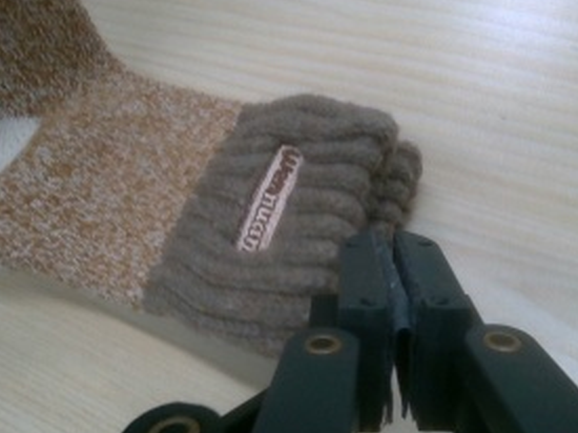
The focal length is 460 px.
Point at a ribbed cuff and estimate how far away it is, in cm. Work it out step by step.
Location: (297, 196)
Opposite edges: (224, 335), (357, 106)
Span in the image = √((357 − 224)² + (335 − 106)²) = 265 px
Physical span ≈ 8.4 cm
Distance from the camera = focal length × physical span / span in the image = 460 × 8.4 / 265 = 14.6 cm
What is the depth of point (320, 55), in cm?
21.3
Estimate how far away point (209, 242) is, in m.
0.150
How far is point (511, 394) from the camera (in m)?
0.058
